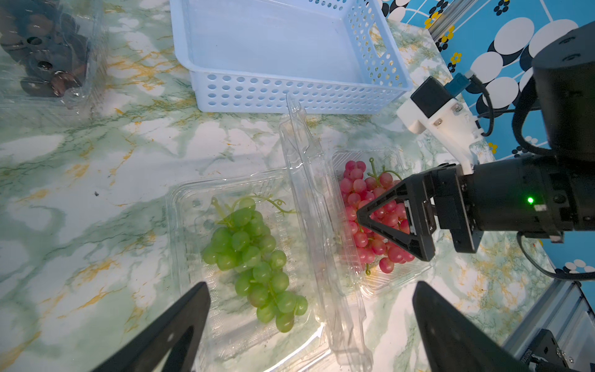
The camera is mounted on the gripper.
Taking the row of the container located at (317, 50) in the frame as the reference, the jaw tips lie below it.
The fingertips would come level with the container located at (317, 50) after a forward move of 401 mm.
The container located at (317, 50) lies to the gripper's right.
